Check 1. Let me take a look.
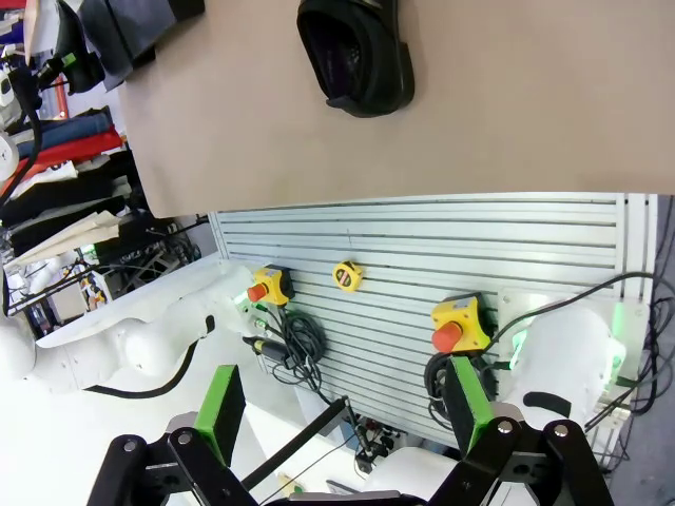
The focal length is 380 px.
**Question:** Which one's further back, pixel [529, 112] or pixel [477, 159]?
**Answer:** That's pixel [477, 159].

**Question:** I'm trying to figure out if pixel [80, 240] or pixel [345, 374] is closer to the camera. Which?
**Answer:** Going with pixel [345, 374].

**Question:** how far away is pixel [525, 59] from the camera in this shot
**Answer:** Somewhere near 29.6 cm.

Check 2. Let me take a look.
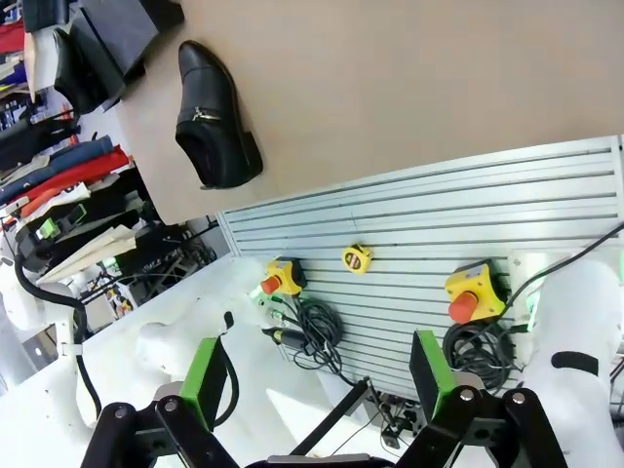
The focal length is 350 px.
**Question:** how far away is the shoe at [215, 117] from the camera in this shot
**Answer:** That's 50.6 cm.

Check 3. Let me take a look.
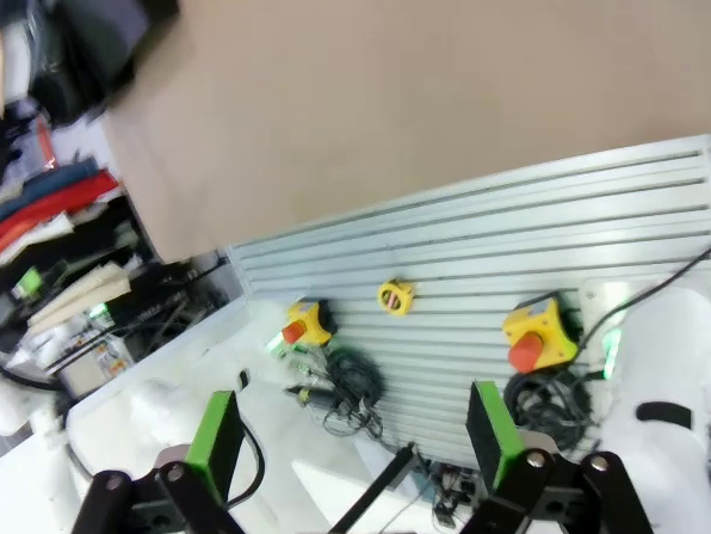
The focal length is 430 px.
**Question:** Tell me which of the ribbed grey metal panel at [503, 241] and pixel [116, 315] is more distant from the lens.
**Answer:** Farther: pixel [116, 315]

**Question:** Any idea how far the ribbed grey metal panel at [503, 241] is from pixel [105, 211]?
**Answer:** Close to 170.3 cm.

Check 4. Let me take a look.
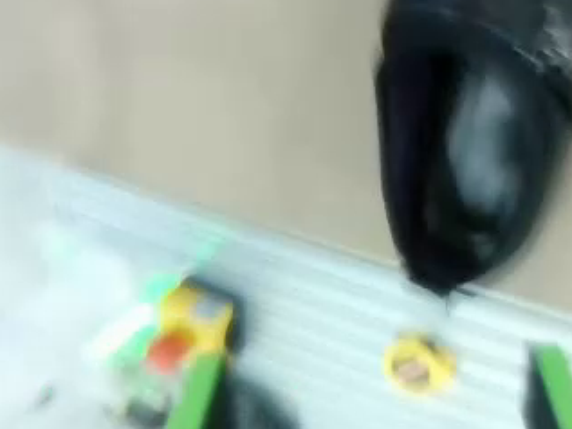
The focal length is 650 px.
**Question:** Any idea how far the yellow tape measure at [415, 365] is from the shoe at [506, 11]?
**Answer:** Around 41.7 cm, point to point.

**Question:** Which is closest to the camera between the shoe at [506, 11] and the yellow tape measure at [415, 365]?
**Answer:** The shoe is in front.

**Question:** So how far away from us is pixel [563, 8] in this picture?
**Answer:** 21.0 cm.

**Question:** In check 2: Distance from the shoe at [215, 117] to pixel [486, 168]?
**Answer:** It's about 40.8 cm.

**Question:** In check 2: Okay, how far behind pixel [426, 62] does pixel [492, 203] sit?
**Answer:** Roughly 15.7 cm farther from the camera.

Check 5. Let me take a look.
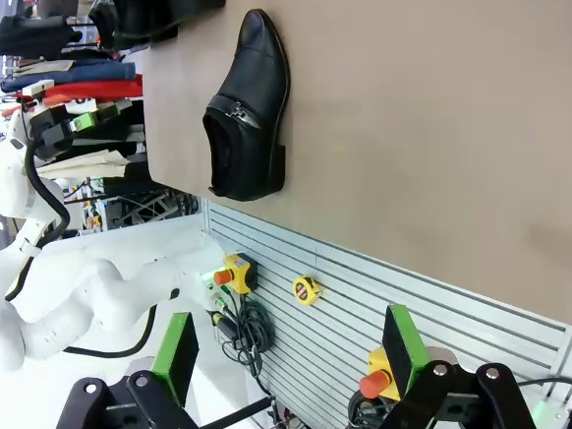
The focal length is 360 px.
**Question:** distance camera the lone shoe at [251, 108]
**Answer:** Close to 44.8 cm.

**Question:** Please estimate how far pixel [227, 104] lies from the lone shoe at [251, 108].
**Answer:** ~3.2 cm

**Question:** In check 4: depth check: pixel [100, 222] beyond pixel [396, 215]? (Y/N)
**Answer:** Y

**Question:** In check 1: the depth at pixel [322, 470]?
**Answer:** I'd say 100.2 cm.

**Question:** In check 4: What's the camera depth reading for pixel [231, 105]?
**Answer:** Somewhere near 39.8 cm.

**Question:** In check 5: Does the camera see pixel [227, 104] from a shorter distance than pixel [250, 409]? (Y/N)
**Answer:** Y

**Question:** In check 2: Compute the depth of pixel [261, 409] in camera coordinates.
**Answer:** 124.2 cm or so.

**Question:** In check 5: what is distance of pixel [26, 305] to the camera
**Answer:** Approximately 144.4 cm.

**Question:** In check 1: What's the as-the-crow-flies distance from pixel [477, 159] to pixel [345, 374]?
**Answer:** Estimated: 69.2 cm.

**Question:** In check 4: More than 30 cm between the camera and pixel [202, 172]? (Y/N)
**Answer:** Y

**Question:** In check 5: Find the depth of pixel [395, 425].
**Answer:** It's roughly 7.6 cm from the lens.

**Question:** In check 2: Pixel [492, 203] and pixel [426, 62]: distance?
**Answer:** Somewhere around 25.3 cm.

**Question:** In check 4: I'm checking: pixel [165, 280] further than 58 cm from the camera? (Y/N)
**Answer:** Y

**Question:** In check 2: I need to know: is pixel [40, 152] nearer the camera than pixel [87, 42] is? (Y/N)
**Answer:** N

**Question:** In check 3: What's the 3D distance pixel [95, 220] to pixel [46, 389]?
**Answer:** ~123.2 cm

